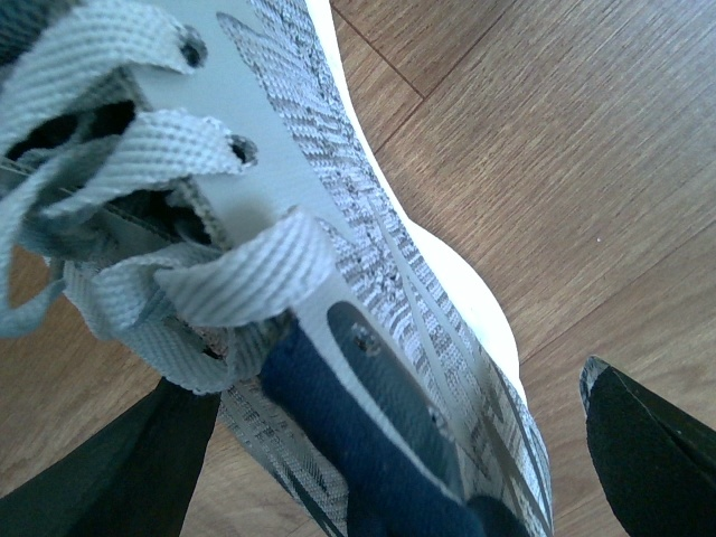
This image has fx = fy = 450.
### Distance of point (659, 457) from camera < 4 centimetres?
No

### I need to know if point (134, 424) is closer than 4.7 centimetres to the camera.
No

### From the camera's viewpoint, is point (653, 311) closer in than point (525, 196)?
No

